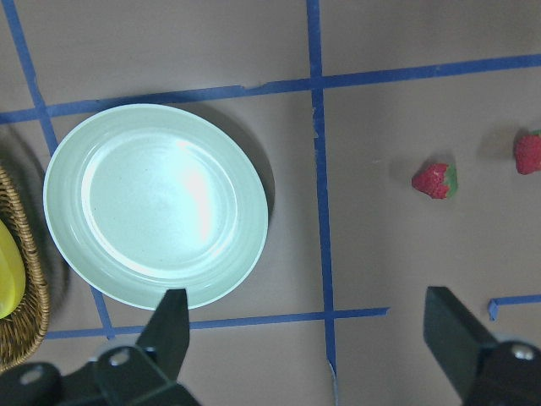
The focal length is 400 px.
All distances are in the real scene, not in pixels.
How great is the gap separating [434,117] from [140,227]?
282 mm

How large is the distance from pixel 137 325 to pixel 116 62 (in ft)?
0.875

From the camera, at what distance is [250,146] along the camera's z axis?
34.9cm

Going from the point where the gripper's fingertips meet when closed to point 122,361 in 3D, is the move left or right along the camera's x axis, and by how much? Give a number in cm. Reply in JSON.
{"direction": "left", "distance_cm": 4.9}

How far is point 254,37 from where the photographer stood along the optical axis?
31.6 centimetres

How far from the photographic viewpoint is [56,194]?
0.346 metres

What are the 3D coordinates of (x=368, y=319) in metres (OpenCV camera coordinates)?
(0.097, 0.124, 0.418)

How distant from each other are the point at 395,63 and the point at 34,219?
35.8cm

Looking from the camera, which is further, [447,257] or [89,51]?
[447,257]

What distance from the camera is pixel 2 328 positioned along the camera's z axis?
1.344 ft

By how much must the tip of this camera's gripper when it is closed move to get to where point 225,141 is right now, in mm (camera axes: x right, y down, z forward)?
(-54, -88, 168)

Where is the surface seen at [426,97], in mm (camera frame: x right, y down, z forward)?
(126, -88, 333)

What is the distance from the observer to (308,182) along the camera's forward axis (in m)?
0.361

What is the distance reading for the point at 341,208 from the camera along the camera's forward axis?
371 millimetres

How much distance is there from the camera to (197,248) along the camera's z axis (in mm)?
380

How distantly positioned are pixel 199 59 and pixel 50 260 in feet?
0.822

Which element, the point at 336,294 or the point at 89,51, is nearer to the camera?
the point at 89,51

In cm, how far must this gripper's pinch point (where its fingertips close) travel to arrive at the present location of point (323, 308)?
26.6

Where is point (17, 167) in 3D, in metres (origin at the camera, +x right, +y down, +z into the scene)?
(-0.237, -0.032, 0.359)

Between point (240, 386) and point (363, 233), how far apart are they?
0.232 m

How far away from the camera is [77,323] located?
0.423 m

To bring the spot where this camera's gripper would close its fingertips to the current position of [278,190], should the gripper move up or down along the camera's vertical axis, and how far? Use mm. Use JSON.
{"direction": "up", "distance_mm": 49}

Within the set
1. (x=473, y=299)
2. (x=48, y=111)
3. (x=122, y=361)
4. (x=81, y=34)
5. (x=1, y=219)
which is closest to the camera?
(x=122, y=361)

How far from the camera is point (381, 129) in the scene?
343mm

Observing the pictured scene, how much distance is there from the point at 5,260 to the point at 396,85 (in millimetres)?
373

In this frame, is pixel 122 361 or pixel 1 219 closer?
pixel 122 361

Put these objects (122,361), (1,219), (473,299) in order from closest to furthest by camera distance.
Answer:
(122,361)
(1,219)
(473,299)
